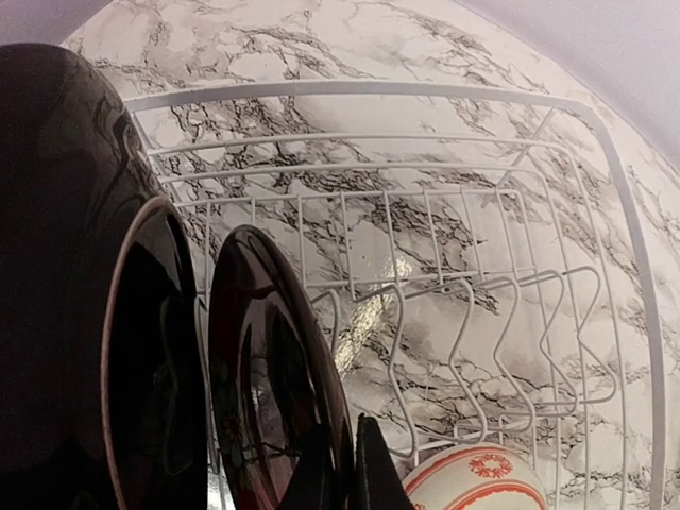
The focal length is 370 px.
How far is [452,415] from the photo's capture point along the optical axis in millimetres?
229

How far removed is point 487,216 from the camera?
27.5cm

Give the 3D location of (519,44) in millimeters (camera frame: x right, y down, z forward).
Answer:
(224, -248, 348)

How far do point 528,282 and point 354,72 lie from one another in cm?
23.7

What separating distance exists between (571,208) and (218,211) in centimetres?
30.5

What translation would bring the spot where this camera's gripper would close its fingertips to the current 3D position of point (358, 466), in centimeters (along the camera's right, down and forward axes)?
(0.5, -0.7, -2.7)

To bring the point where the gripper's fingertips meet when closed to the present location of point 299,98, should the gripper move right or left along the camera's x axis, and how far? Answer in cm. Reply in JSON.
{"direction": "left", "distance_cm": 2.9}

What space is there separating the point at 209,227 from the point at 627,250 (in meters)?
0.382

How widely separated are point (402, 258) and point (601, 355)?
20.2 centimetres

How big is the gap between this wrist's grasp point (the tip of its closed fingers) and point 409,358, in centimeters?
15.7

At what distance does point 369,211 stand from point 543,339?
0.171 meters

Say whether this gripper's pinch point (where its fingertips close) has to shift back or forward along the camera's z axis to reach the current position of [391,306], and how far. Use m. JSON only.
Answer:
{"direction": "forward", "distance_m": 0.156}

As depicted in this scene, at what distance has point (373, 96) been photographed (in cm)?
30.1

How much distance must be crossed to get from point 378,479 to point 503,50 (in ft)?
1.415

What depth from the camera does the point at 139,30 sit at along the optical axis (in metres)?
0.316

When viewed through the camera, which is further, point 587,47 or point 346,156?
point 587,47

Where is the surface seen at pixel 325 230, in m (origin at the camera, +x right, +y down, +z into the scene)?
(-0.004, -0.016, 0.262)

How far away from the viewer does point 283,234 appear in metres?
0.259

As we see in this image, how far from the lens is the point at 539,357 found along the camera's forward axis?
9.64 inches

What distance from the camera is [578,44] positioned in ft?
1.036

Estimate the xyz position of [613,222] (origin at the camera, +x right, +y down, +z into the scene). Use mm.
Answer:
(279, -29, 287)

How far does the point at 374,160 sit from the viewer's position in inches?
11.08

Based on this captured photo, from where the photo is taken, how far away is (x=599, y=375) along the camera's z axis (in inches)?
9.56

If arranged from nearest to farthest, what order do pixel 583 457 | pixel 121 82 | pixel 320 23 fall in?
1. pixel 583 457
2. pixel 121 82
3. pixel 320 23

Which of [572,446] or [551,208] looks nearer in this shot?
[572,446]

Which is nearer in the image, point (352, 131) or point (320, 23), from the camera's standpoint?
point (352, 131)

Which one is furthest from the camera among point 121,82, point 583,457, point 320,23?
point 320,23
